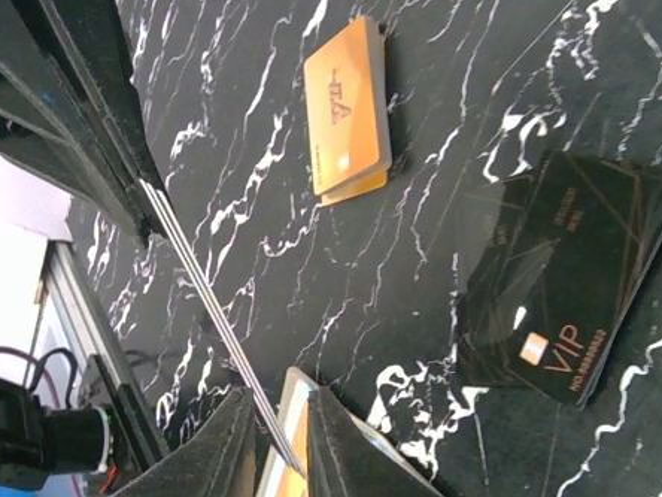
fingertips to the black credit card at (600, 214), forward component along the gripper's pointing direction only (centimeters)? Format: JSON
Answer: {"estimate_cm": 9.7}
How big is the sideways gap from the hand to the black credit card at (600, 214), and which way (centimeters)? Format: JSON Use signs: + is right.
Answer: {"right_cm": 11.8}
